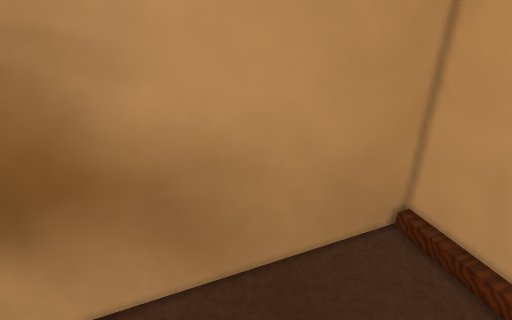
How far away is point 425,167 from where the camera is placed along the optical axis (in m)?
1.291

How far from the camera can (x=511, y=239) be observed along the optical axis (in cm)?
101.2

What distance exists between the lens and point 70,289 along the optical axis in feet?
3.289

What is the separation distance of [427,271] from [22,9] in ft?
5.075

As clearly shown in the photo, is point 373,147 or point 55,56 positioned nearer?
point 55,56

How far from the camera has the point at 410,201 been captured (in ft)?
4.636

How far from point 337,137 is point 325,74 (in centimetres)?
25.0

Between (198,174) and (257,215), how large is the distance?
30.5 cm

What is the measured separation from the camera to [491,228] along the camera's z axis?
107.0 cm

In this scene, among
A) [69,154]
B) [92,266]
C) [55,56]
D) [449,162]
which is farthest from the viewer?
[449,162]

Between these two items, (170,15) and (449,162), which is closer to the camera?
(170,15)

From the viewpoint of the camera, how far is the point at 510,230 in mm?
1009

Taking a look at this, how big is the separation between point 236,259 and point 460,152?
0.959 metres

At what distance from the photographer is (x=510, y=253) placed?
1.025 metres

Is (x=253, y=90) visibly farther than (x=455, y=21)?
No

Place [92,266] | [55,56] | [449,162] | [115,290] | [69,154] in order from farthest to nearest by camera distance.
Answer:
[449,162]
[115,290]
[92,266]
[69,154]
[55,56]

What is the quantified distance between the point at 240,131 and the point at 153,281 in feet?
2.151

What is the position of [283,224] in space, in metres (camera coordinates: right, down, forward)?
(0.112, 0.263, 1.214)

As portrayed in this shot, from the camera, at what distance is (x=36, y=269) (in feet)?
3.048

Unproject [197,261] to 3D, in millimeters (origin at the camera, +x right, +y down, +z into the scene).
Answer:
(-224, 389, 1142)

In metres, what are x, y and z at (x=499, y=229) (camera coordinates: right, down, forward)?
(0.854, 0.244, 1.044)

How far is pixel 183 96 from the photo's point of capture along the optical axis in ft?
2.796

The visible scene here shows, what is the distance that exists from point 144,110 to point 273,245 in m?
0.754
